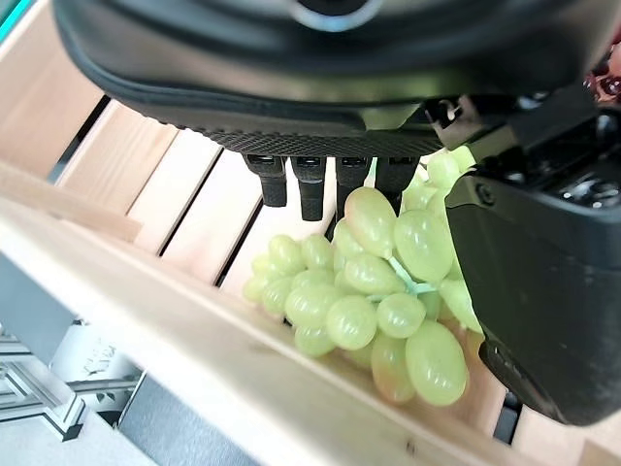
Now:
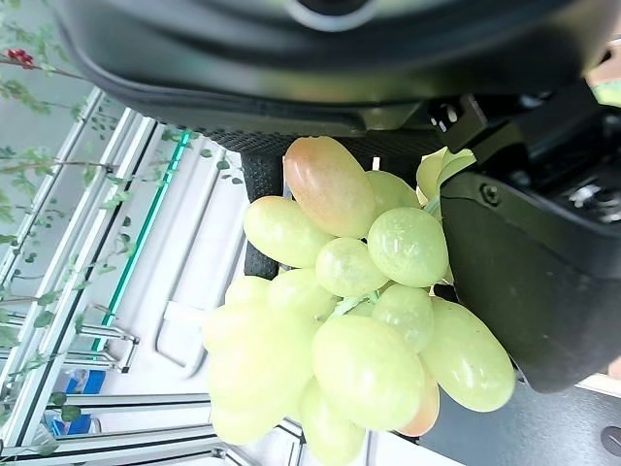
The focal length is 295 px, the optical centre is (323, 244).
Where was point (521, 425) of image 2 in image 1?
hidden
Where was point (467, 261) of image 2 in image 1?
on the gripper
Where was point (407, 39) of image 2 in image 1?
on the gripper
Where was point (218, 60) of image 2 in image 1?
on the gripper
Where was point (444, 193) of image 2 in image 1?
on the gripper
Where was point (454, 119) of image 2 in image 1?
on the gripper
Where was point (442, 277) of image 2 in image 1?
moved
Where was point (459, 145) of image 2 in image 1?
on the gripper
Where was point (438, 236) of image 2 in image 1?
moved
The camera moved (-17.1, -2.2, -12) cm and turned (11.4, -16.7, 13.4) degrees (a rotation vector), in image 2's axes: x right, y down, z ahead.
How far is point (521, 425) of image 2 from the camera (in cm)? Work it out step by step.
Match in image 1: hidden, so can't triangulate
Depth: about 29.6 cm
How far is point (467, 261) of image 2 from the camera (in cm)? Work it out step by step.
Match in image 1: it moves with the camera, so can't triangulate
Depth: about 7.5 cm
